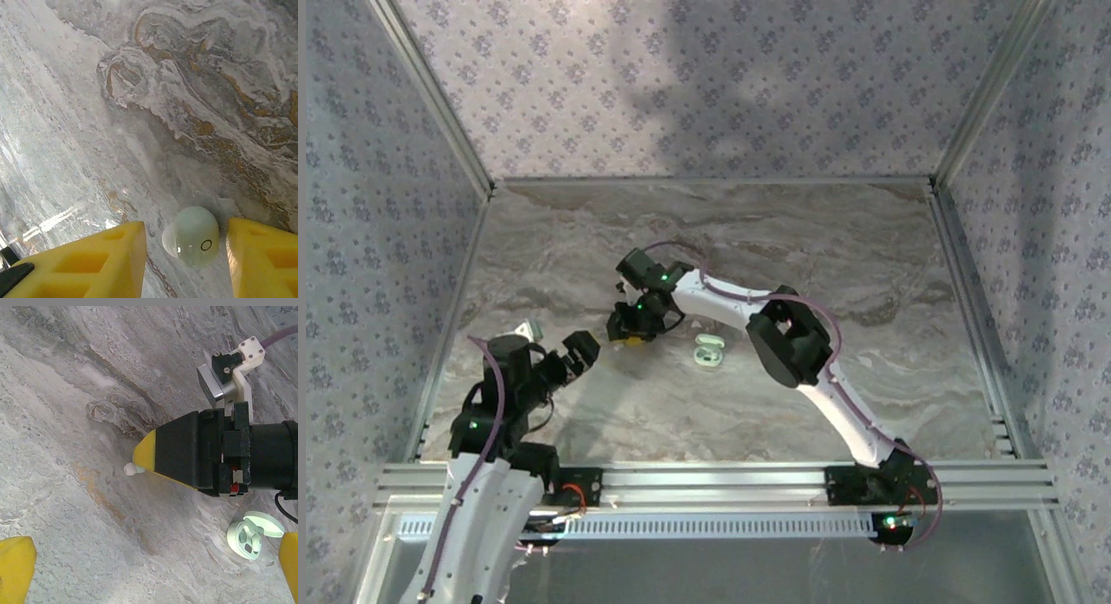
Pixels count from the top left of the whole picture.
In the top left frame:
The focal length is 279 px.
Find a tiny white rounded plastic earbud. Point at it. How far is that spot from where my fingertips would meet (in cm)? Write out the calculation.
Where the fingertips would meet: at (187, 232), depth ≈ 9.3 cm
Tiny white rounded plastic earbud: at (192, 236), depth ≈ 8.9 cm
Forward = object depth - fingertip depth = 8.9 - 9.3 = -0.4 cm
Right of the fingertips ≈ 0.1 cm
Down from the fingertips ≈ 0.0 cm
Straight-line distance = sqrt(forward^2 + right^2 + down^2) = sqrt((-0.4)^2 + 0.1^2 + 0.0^2) = 0.4 cm
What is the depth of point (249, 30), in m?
0.07
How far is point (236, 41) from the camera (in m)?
0.07
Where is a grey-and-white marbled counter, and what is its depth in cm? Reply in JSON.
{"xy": [254, 84], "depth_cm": 7.3}
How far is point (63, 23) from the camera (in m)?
0.12
